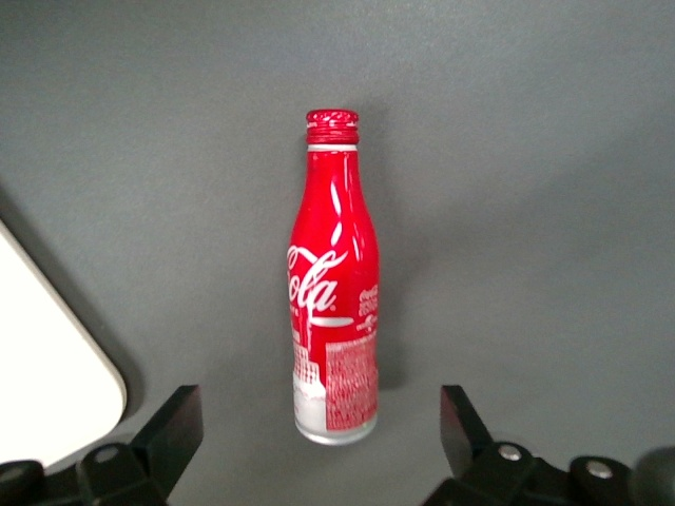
From the camera, how far is the point at (242, 59)? Use a full sentence.
The camera's distance to the point at (242, 59) comes out to 23.3 centimeters.
Find the depth of the tray at (46, 358). Use a full sentence.
In this image, the depth of the tray at (46, 358) is roughly 26.8 centimeters.
Is the point at (557, 174) nearer than 40 centimeters to the camera or not? Answer yes or no.
Yes.
what is distance of the point at (418, 291) to the camera
Use a full sentence.
Relative to the camera, the point at (418, 291) sits at a depth of 26.4 centimeters.
Estimate the distance from the camera to the point at (486, 434). Use a full sentence.
The picture puts the point at (486, 434) at a depth of 10.7 centimeters.
Please tell me the depth of the point at (113, 242) as seen from the camera. Use a full sentence.
The estimated depth of the point at (113, 242) from the camera is 25.6 centimeters.
Judging from the image, how far is the tray at (46, 358) from the point at (242, 59)? Use a full sentence.
The actual distance between the tray at (46, 358) and the point at (242, 59) is close to 23.2 centimeters.
what's the real distance the point at (486, 434) to the point at (418, 291)
Use a full sentence.
The estimated distance from the point at (418, 291) to the point at (486, 434) is 15.9 centimeters.
